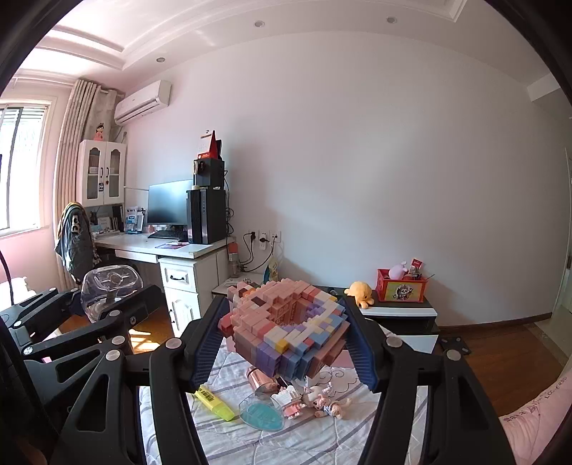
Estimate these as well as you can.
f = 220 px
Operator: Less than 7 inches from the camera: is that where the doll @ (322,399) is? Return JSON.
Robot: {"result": false}
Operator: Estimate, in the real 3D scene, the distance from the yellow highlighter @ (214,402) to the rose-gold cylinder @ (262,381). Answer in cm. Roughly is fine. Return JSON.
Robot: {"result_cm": 9}
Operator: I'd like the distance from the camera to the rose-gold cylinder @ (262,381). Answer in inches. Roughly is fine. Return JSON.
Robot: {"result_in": 12}
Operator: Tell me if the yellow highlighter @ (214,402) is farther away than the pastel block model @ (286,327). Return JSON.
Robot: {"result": true}
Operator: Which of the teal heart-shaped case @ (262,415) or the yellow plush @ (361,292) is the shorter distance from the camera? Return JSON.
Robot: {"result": "teal heart-shaped case"}
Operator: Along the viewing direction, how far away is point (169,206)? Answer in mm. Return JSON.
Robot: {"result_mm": 1630}
